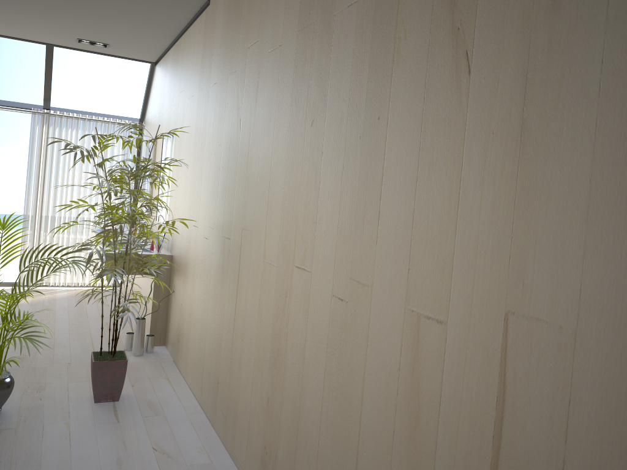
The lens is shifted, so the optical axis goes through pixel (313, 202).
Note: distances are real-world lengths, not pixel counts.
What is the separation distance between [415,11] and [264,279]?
1.43 metres

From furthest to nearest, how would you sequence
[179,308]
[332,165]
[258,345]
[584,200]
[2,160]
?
1. [2,160]
2. [179,308]
3. [258,345]
4. [332,165]
5. [584,200]

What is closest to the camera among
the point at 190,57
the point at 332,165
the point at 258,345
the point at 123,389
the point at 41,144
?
the point at 332,165

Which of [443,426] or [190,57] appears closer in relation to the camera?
[443,426]

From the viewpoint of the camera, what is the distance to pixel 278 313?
2366mm

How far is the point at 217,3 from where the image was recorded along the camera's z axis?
149 inches

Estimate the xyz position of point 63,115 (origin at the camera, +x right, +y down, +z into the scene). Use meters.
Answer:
(-2.94, -1.03, 6.40)

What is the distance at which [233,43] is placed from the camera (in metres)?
3.34

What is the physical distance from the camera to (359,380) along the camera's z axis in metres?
1.72

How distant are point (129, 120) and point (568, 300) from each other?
6.55 meters

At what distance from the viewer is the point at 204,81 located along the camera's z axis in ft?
13.0

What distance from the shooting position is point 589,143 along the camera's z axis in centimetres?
103

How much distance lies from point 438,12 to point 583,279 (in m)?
0.83

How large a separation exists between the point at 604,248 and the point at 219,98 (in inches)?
115

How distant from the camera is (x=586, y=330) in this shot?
1004 mm

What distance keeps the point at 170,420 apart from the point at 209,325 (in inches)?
22.9

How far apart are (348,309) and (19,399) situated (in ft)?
8.27

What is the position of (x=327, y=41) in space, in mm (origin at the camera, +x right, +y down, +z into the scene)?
(56, -626, 2113)

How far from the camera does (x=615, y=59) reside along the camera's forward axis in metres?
0.99

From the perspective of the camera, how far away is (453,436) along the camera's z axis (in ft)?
4.29

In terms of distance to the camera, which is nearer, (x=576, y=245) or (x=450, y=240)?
(x=576, y=245)

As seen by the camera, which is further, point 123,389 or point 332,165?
point 123,389

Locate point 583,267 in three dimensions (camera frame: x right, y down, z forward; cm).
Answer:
(51, 12, 102)
